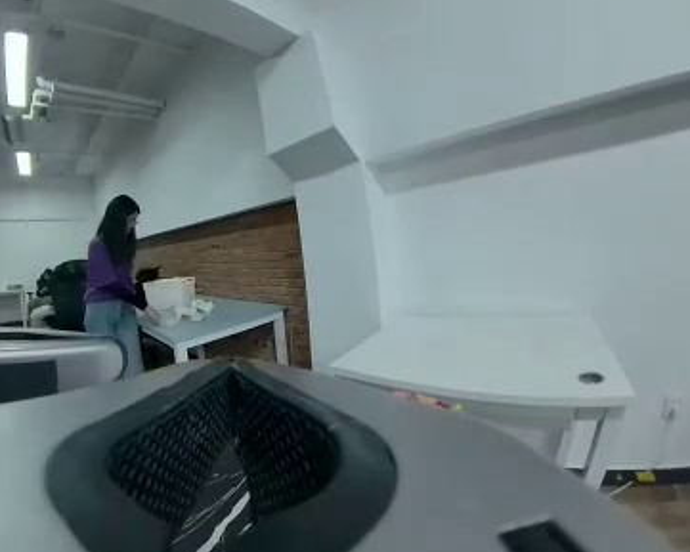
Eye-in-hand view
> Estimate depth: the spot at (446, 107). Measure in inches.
40.3 inches
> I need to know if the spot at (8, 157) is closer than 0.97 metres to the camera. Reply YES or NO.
NO
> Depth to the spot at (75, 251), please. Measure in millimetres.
3820 millimetres
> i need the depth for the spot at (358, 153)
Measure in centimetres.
122.0 centimetres
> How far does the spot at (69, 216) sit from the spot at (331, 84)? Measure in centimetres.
563.8 centimetres
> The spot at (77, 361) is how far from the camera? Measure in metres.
0.105 metres
